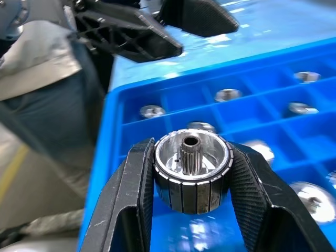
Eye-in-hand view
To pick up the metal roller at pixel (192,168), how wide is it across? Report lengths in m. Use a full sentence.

In reality, the metal roller at pixel (192,168) is 0.028 m wide.

